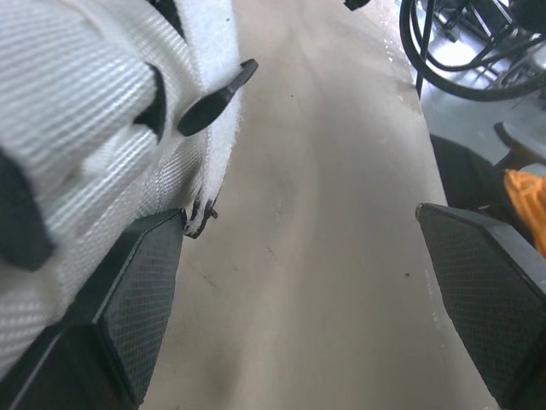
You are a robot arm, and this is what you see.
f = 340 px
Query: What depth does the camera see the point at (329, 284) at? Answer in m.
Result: around 0.148 meters
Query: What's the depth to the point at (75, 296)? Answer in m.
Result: around 0.056 meters
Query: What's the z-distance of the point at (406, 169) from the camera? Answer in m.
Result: around 0.226 meters
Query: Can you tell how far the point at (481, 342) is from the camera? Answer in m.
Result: around 0.071 meters
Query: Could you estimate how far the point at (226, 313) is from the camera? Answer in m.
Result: around 0.123 meters
